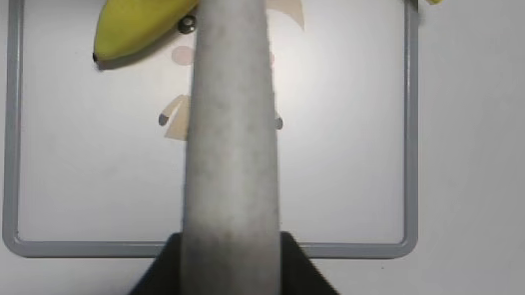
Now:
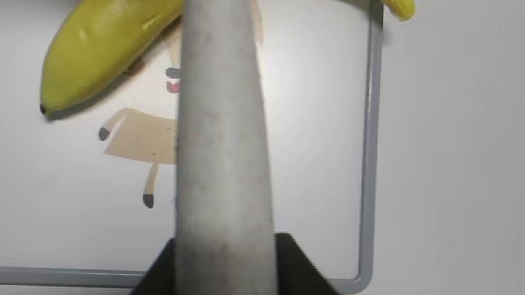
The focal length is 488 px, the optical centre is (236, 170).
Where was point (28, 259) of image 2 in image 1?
[103, 234]
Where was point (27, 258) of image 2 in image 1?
[102, 233]
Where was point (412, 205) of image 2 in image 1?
[453, 173]
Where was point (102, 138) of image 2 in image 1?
[161, 123]
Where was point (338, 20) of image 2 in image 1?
[375, 1]
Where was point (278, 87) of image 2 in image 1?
[320, 68]
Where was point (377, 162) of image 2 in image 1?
[418, 134]
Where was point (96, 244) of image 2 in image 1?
[161, 219]
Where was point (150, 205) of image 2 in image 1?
hidden
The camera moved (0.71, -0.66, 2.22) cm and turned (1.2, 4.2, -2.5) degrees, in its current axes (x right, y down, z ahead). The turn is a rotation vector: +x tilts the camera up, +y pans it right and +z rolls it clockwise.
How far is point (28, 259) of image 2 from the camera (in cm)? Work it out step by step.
Match in image 1: (103, 234)
Lens distortion: small
Corrected for the turn = (103, 234) rotated by (-1.2, -4.2, 2.5) degrees = (60, 239)
Shift in x = 60 - 28 = 32 px
Pixels from centre = 60 - 236 = -176 px
Depth = (focal length × move right - pixels from centre × move ahead) / shift = (488 × 0.71 - (-176) × 2.22) / 32 = (346.48 - (-390.72)) / 32 = 737.2 / 32 = 23.0 cm
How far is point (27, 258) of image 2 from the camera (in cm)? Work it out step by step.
Match in image 1: (102, 233)
Lens distortion: small
Corrected for the turn = (102, 233) rotated by (-1.2, -4.2, 2.5) degrees = (59, 238)
Shift in x = 59 - 27 = 32 px
Pixels from centre = 59 - 236 = -177 px
Depth = (focal length × move right - pixels from centre × move ahead) / shift = (488 × 0.71 - (-177) × 2.22) / 32 = (346.48 - (-392.94)) / 32 = 739.42 / 32 = 23.1 cm
